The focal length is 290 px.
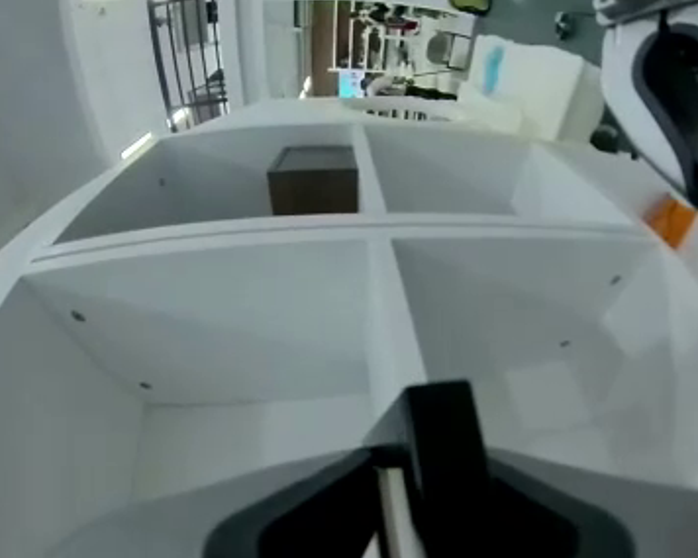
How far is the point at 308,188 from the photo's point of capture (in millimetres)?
333

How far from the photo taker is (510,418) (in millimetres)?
329

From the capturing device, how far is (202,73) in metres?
3.393

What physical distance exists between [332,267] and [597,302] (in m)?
0.323

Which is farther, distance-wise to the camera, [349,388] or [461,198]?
[461,198]

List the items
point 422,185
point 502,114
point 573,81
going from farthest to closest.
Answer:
point 502,114, point 573,81, point 422,185

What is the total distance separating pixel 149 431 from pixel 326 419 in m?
0.247

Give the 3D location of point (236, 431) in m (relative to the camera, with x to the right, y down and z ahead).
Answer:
(-0.150, 0.193, 0.346)

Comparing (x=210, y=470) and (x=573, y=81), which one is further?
(x=573, y=81)

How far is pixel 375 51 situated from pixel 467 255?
6.798m

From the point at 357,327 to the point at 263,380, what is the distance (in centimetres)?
14.8

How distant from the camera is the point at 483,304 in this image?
0.904ft

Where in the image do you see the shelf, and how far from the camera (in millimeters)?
(232, 324), 272 millimeters

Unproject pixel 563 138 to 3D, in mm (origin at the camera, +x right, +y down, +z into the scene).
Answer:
(858, -611, 980)

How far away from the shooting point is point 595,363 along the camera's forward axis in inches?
12.49

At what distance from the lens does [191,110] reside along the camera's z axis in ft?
11.996

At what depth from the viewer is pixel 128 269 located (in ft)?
0.719

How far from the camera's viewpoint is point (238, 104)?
3.418 m
